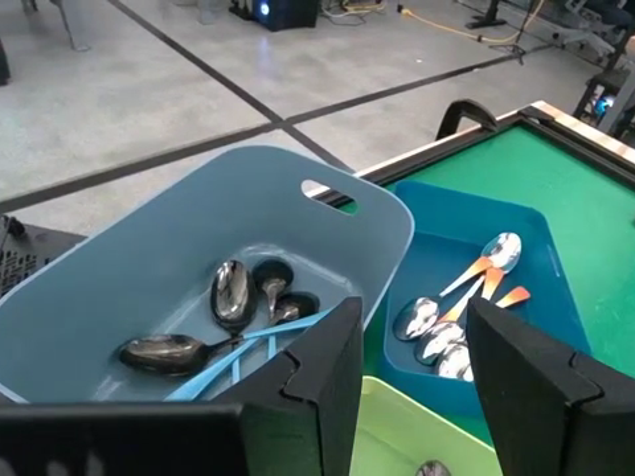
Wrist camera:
**Question:** Sweeping the silver spoon at (417, 316) closer to the shiny spoon at (273, 273): fingers go on which side of the silver spoon at (417, 316), right or left, in the camera view?
**Answer:** right

**Question:** In pixel coordinates, is x of the shiny spoon at (273, 273) minus x of the silver spoon at (417, 316) positive or negative?
**Answer:** negative

